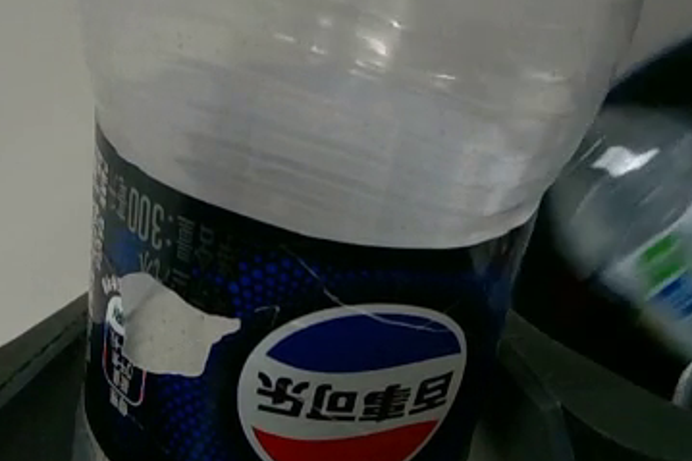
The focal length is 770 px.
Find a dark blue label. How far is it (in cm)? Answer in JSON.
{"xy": [284, 379], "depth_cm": 8.4}
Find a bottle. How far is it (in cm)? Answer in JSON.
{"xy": [658, 209], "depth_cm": 27.2}
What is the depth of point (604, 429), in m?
0.074
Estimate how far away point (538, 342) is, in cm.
10.6
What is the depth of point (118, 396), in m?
0.094
